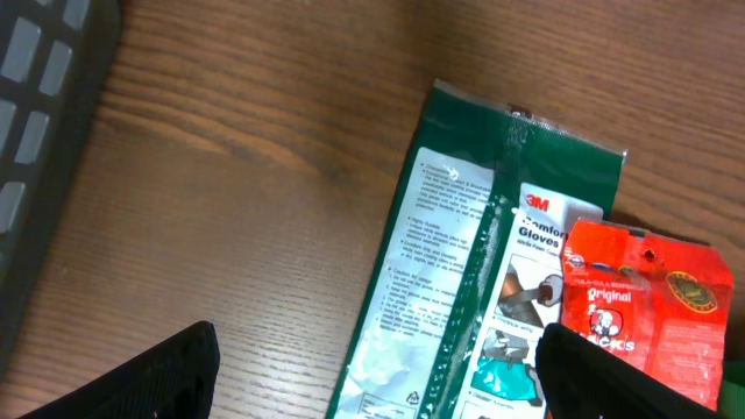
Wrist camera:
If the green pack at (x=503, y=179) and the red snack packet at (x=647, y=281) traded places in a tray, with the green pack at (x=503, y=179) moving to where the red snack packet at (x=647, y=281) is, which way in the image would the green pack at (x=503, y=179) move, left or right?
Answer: right
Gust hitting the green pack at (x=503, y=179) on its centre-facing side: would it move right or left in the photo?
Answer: right
